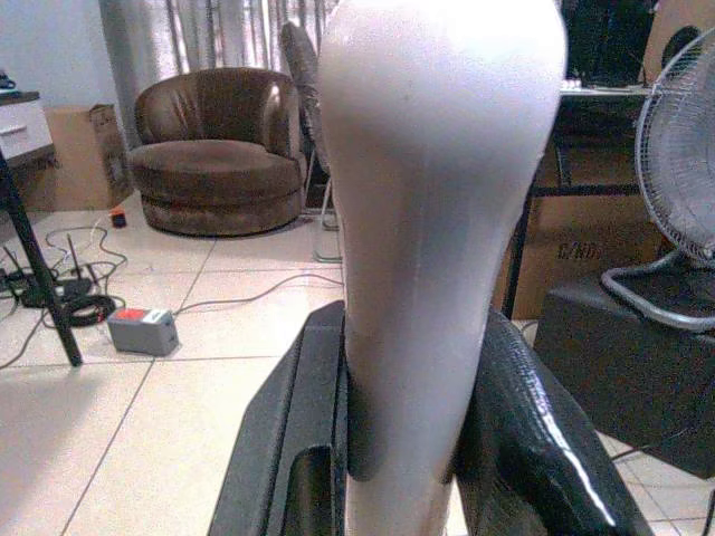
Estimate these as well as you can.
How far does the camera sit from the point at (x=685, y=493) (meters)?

around 0.819 m

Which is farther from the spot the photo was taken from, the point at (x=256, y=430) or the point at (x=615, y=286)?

the point at (x=615, y=286)

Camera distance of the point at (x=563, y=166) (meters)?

around 1.003 m

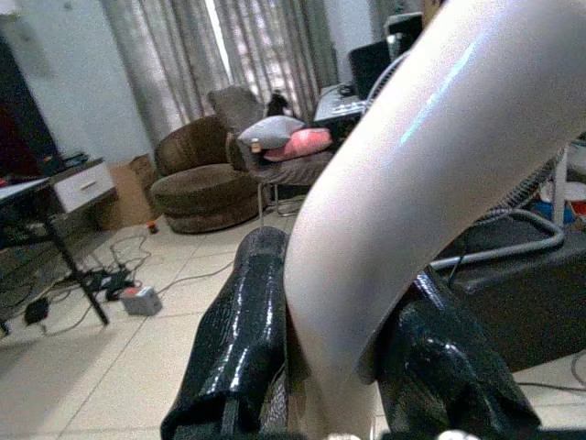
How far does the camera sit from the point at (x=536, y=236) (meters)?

around 0.889 m

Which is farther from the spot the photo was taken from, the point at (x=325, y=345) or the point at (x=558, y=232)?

the point at (x=558, y=232)

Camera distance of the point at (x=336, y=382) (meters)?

around 0.068 m

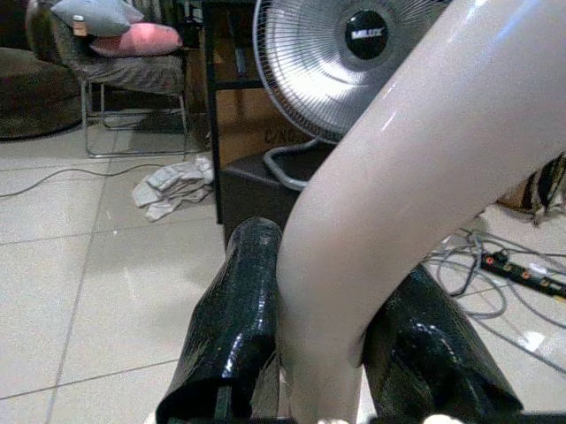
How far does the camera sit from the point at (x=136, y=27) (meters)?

around 1.368 m

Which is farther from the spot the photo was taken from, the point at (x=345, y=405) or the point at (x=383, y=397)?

the point at (x=345, y=405)

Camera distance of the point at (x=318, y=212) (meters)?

around 0.059 m

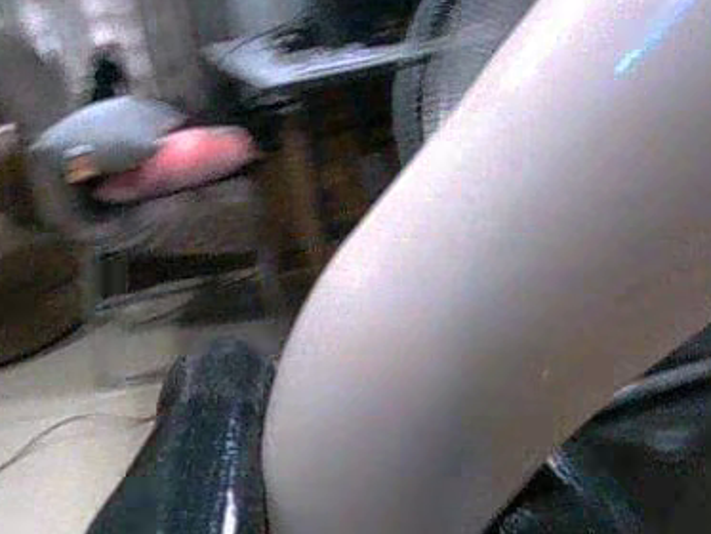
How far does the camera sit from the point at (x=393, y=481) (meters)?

around 0.060 m

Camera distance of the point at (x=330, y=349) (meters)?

around 0.062 m

